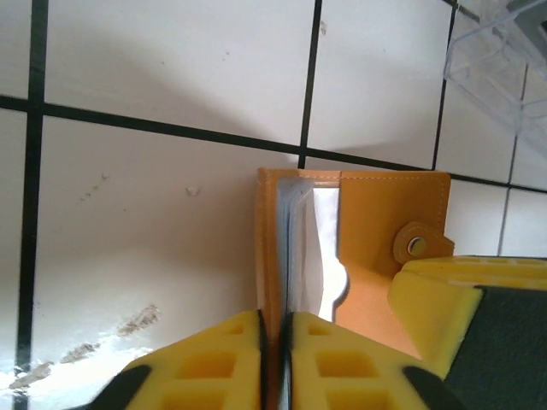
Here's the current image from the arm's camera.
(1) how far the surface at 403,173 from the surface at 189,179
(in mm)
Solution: 95
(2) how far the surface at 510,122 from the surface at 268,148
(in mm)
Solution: 209
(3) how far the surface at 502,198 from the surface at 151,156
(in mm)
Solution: 258
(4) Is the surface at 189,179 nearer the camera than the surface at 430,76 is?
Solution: Yes.
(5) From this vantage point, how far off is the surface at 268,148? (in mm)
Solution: 143
